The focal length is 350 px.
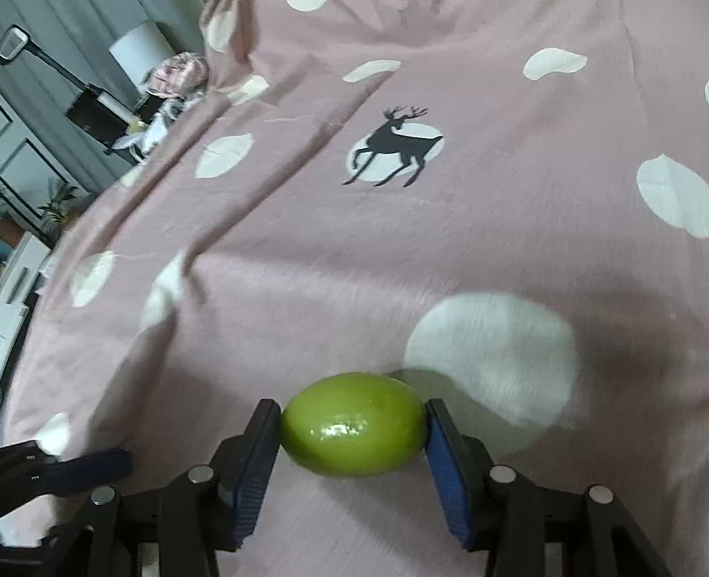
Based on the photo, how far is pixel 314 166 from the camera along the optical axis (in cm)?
24.5

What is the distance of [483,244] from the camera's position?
0.527ft

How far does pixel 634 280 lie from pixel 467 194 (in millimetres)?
102

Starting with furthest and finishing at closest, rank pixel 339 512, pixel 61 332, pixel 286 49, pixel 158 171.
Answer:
1. pixel 286 49
2. pixel 158 171
3. pixel 61 332
4. pixel 339 512

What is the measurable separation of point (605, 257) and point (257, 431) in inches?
6.55

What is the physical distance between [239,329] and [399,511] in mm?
117

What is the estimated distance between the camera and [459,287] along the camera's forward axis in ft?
0.405

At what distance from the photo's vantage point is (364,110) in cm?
28.0

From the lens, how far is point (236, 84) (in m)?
0.429

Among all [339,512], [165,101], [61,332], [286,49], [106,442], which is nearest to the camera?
[339,512]

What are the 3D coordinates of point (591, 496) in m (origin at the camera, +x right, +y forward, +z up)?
(0.058, 0.057, -0.048)

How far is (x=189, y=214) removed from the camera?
10.94 inches

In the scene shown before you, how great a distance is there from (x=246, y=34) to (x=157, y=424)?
50.3 cm

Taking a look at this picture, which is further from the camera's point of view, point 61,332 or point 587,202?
point 61,332

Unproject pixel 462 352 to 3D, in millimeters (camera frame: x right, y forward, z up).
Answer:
(40, 121, -23)

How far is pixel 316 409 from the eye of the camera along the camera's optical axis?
0.331 feet

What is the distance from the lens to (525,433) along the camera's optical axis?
0.363 feet

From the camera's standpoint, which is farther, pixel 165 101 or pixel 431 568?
pixel 165 101

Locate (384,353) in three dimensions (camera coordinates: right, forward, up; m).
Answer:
(0.012, 0.138, -0.026)

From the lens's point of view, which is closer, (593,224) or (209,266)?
(593,224)

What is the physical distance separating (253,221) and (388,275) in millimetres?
112

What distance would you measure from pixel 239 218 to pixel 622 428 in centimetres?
23.3

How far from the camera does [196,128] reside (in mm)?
380
